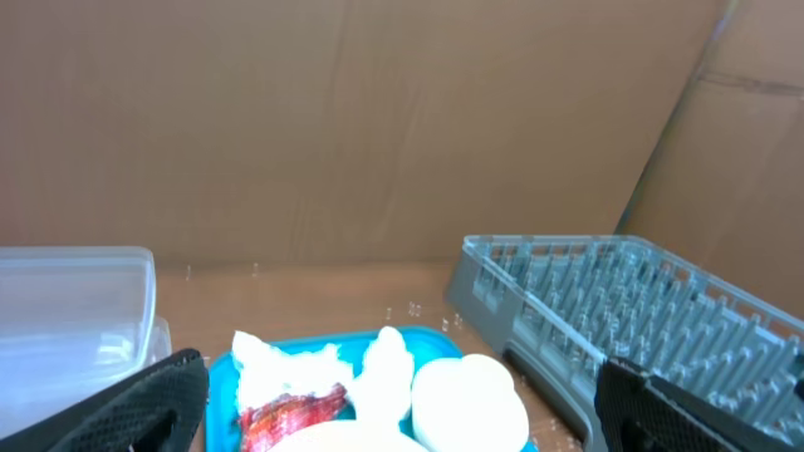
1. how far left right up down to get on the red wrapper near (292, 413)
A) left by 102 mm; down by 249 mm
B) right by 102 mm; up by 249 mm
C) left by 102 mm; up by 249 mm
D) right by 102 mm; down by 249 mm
A
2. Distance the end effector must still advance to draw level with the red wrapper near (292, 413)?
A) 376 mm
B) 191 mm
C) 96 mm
B
